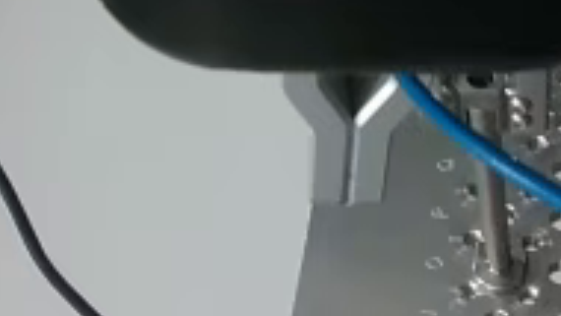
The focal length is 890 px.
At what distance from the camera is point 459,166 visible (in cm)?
33.9

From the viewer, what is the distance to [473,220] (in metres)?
0.33

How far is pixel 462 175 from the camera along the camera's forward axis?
0.34 m

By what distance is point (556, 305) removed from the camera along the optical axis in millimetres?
304

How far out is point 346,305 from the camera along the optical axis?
12.76 inches

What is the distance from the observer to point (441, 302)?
316 millimetres

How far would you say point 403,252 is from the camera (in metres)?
0.33

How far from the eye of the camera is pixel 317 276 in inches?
13.06

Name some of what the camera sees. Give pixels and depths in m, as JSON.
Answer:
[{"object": "thin post", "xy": [491, 208], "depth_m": 0.270}]
